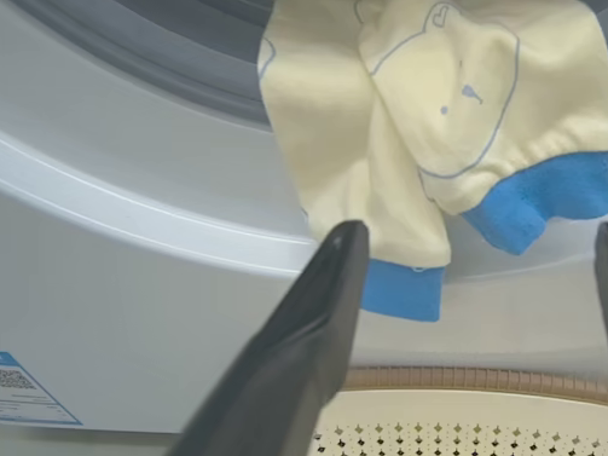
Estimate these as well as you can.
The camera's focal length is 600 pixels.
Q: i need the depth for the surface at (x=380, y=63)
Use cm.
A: Approximately 22.5 centimetres.
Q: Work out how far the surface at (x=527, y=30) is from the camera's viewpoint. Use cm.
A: 20.1 centimetres.
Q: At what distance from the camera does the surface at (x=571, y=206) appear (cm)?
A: Roughly 22.9 centimetres.
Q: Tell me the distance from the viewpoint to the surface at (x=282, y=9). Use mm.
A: The depth is 269 millimetres.
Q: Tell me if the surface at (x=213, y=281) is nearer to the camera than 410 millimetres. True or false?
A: true
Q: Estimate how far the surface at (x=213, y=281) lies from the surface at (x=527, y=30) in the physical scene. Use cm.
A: I'd say 19.1 centimetres.
